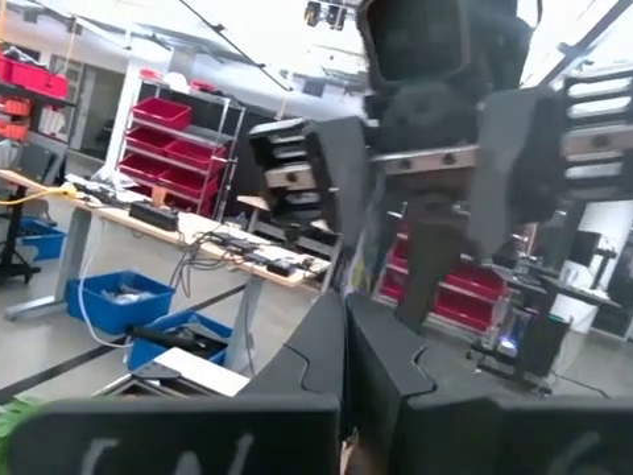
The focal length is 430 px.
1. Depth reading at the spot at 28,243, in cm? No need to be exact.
Approx. 293 cm
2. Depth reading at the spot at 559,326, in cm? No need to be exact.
Approx. 369 cm
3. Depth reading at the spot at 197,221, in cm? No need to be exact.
Approx. 245 cm
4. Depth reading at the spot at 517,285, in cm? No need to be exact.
Approx. 378 cm
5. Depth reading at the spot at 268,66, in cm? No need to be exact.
Approx. 508 cm
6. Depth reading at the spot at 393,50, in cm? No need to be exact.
Approx. 20 cm
